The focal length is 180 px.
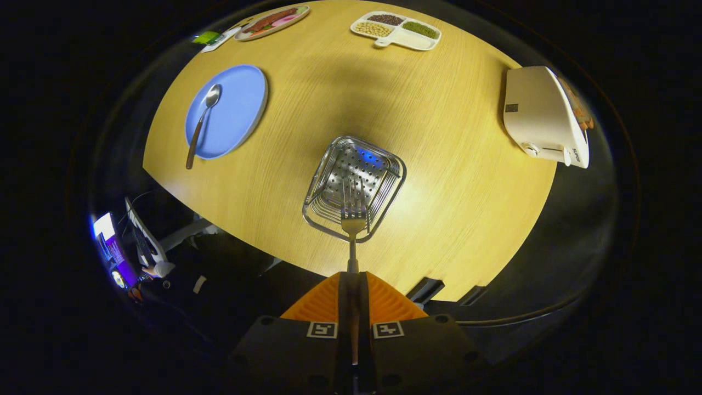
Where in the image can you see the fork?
(352, 219)

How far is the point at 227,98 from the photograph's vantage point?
21.1cm

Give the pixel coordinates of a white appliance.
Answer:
[543, 118]

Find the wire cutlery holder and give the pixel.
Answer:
[357,185]

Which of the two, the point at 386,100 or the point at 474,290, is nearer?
the point at 386,100

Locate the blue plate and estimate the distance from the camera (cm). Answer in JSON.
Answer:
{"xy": [236, 109], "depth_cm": 22.0}

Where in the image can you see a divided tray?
(396, 31)

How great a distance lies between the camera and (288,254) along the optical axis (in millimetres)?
293

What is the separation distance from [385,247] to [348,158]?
168mm

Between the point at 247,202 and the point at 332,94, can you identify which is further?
the point at 247,202

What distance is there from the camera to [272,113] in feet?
0.74

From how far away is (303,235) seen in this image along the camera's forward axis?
27.8 cm

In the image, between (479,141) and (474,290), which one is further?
(474,290)

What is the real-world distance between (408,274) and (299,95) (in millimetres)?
391

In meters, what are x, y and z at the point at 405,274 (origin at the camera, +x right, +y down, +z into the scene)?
(0.091, 0.145, 0.296)

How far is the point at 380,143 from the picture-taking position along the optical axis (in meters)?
0.23

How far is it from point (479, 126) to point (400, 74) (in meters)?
0.15

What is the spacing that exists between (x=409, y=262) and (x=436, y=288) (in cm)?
9.8

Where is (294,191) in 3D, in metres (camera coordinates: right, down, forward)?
(-0.091, -0.022, 0.258)

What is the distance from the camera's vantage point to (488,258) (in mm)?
278

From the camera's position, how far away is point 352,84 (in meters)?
0.20

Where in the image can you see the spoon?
(202, 123)

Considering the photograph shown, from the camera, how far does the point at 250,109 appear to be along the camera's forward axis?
0.22 m
